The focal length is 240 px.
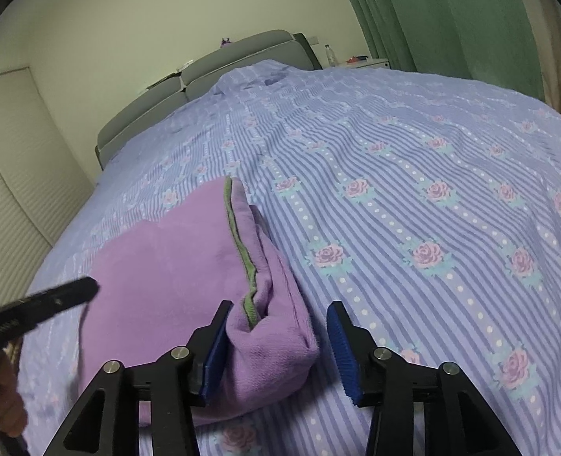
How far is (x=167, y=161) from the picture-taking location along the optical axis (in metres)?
0.474

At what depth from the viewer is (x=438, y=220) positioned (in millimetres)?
130

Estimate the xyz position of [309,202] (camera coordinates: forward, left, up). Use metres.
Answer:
(0.186, -0.022, 0.020)

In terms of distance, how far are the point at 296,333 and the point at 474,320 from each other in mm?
88

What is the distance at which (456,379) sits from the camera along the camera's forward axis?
51 millimetres

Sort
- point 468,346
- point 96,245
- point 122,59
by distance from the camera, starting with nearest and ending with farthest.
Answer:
point 468,346, point 96,245, point 122,59

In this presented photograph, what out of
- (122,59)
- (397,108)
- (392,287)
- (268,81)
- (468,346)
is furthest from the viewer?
(122,59)

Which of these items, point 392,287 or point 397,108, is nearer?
point 392,287

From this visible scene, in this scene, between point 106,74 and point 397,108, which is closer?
point 397,108

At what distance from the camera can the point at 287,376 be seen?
0.081 metres

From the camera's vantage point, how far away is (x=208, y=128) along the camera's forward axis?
529 mm

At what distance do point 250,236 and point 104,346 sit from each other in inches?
5.47

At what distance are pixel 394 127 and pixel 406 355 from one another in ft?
0.747

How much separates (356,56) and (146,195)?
81.34 inches

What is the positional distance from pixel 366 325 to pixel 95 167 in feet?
7.768

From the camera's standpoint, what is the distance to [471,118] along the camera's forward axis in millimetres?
194

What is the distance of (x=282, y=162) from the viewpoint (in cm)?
25.0

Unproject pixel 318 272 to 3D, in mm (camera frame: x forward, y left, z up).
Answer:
(138, -22, -26)

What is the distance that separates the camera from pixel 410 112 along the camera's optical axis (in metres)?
0.242

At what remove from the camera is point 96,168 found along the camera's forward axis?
64.91 inches

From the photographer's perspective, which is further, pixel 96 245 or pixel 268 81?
pixel 268 81

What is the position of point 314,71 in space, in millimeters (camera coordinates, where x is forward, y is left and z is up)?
(849, -143, 652)

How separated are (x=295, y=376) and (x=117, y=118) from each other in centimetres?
197.1
